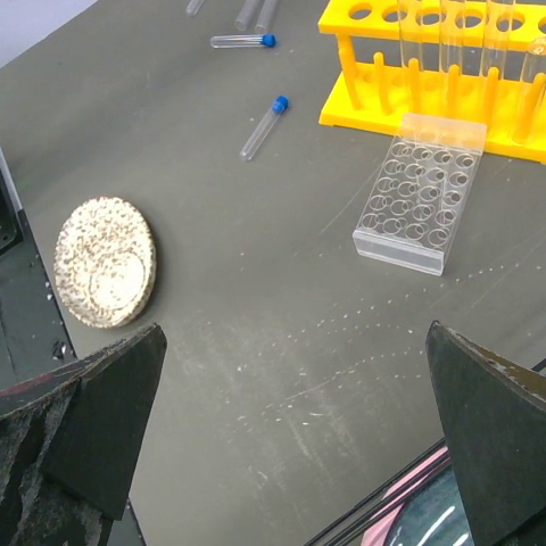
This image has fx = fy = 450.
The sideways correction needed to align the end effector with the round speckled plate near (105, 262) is 207 mm to the left.
